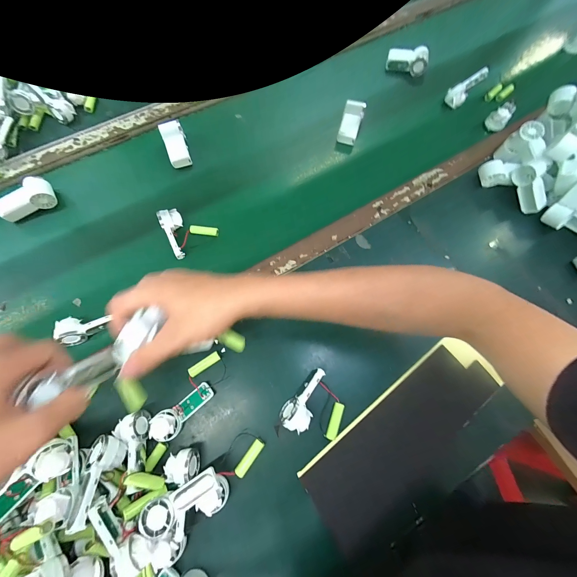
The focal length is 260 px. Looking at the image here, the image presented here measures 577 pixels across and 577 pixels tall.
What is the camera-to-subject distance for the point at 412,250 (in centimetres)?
49.0

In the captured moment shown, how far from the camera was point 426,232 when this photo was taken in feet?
1.648

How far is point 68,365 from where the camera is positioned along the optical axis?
0.250 meters

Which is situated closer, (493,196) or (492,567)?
(492,567)

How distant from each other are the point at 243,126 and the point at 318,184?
216 millimetres

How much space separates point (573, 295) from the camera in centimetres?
46.6

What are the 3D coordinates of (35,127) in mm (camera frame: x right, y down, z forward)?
(-535, -340, 550)

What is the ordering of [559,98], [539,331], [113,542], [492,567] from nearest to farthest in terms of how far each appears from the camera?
1. [492,567]
2. [539,331]
3. [113,542]
4. [559,98]

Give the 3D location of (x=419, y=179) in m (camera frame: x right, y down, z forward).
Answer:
(0.272, -0.226, 0.542)

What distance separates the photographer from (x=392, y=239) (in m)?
0.497

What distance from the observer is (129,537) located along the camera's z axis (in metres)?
0.301

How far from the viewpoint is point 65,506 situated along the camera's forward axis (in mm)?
295

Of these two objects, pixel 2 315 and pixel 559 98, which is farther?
pixel 559 98

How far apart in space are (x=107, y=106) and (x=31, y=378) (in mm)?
631

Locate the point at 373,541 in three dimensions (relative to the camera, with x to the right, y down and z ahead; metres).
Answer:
(0.116, 0.342, 0.353)

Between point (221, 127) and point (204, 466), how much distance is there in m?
0.646

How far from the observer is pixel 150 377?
418 millimetres

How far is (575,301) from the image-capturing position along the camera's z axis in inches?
18.16

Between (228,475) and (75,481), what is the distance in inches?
7.22

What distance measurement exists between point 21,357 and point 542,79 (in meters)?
1.537

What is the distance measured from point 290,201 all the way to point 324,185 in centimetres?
8.4

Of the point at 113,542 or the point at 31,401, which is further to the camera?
the point at 113,542

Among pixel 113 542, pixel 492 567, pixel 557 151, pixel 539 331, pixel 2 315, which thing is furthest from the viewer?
pixel 557 151
